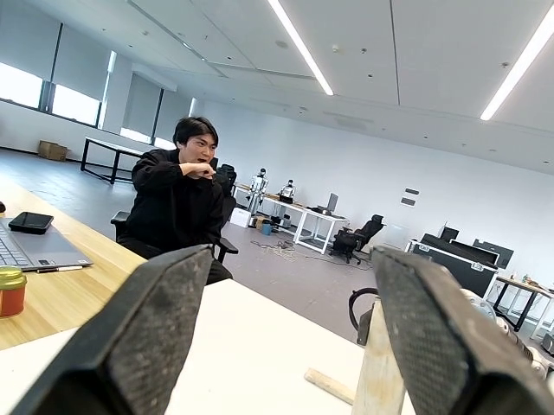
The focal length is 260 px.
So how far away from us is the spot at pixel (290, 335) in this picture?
61.0 cm

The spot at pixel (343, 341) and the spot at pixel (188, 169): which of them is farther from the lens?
the spot at pixel (188, 169)

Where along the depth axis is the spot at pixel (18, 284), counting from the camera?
42.1 cm

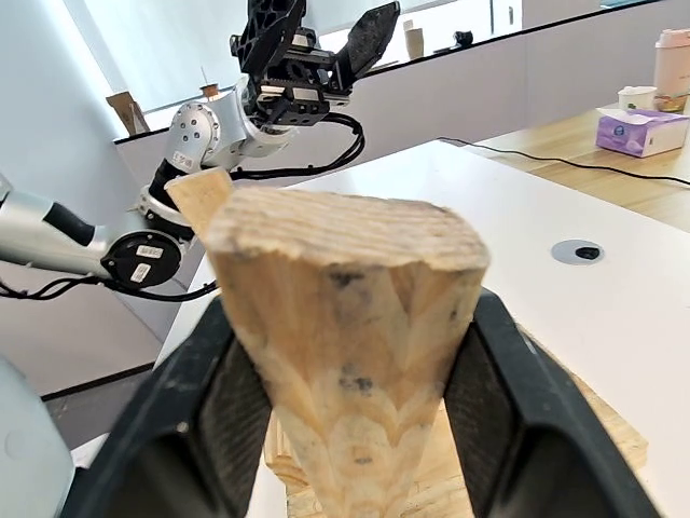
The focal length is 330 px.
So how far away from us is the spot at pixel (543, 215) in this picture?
53.5 cm

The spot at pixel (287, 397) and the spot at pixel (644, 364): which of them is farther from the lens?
the spot at pixel (644, 364)

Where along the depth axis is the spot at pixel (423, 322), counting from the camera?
6.0 cm

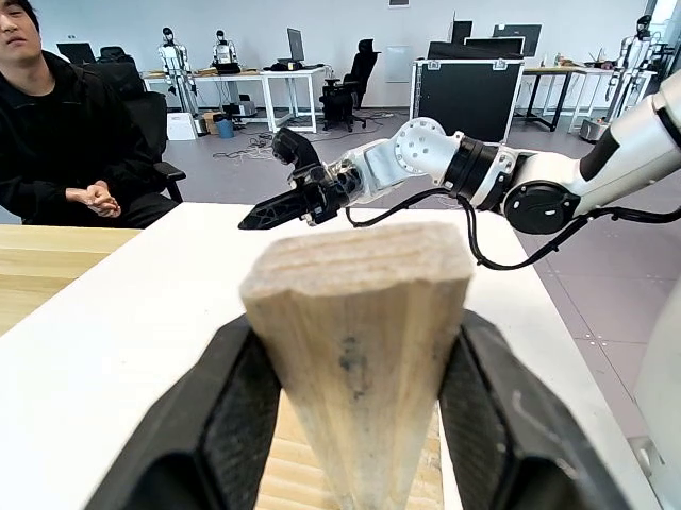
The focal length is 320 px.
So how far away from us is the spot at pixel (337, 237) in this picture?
7.7 cm

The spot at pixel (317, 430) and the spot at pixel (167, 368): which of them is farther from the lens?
the spot at pixel (167, 368)

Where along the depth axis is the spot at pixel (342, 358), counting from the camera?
7.3 cm

